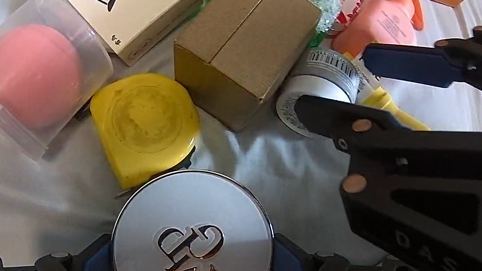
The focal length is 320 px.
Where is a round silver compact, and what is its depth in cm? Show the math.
Location: (192, 237)
Endpoints: (112, 248), (272, 248)
Size in pixels = 272 − 112 = 160 px
Real size ≈ 6.5 cm
Distance = focal length × real size / size in pixels = 320 × 6.5 / 160 = 13.0 cm
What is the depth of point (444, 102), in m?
0.20
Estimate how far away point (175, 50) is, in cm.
12.7
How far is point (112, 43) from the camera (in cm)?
14.8
